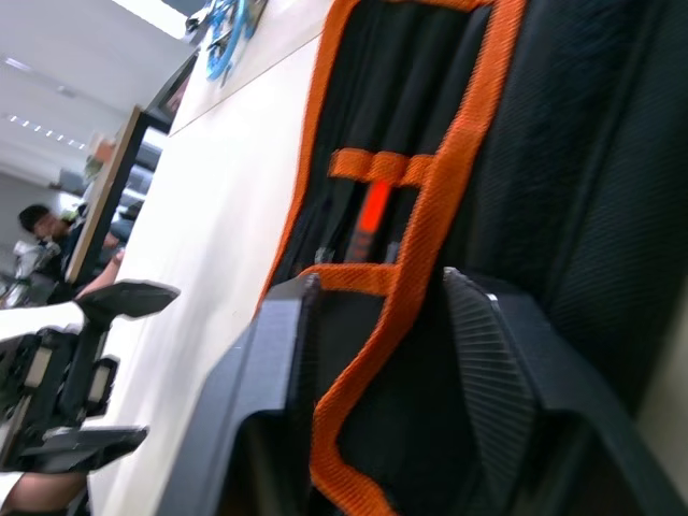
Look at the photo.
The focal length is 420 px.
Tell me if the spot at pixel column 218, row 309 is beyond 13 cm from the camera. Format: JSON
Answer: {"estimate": true}
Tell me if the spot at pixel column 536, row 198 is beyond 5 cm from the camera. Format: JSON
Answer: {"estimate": true}
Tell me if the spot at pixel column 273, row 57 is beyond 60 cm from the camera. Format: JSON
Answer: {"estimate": false}
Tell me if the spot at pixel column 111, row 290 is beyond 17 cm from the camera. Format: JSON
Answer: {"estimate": true}
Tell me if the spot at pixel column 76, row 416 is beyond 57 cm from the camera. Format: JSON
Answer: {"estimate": false}
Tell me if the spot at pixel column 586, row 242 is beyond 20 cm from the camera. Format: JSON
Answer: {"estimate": false}
